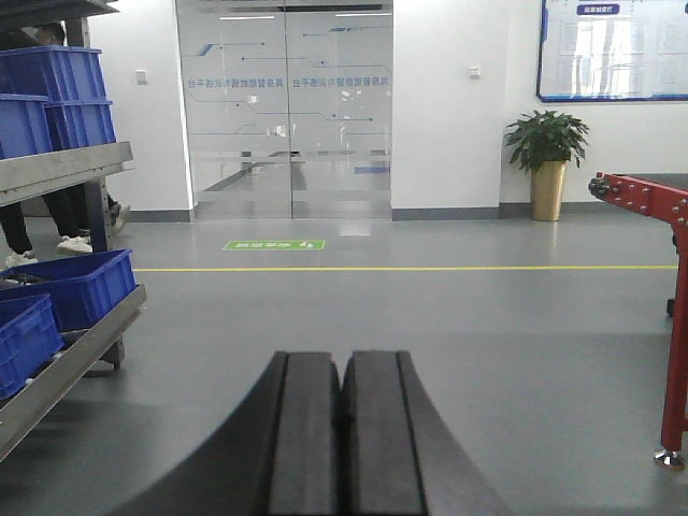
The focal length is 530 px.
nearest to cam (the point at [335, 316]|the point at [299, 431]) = the point at [299, 431]
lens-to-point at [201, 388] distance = 203 cm
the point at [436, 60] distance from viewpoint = 463 cm
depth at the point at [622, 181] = 181 cm
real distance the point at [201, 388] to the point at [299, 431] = 207 cm
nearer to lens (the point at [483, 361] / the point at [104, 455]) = the point at [104, 455]
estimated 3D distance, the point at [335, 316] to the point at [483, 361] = 79 cm
